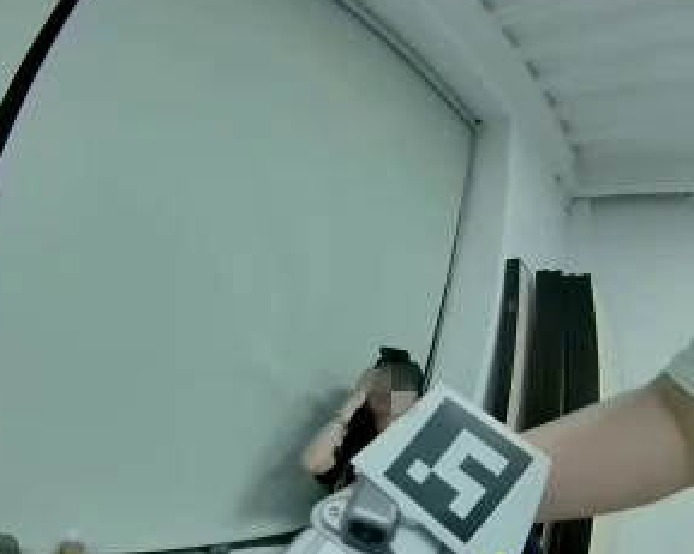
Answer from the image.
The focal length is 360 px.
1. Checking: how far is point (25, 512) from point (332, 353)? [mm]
Looks like 1018 mm.
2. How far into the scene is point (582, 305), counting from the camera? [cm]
Roughly 148 cm from the viewpoint.
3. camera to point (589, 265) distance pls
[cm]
229 cm.
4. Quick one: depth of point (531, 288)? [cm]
Depth: 165 cm.
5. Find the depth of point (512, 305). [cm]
Roughly 157 cm.
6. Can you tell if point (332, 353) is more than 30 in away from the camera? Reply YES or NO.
YES
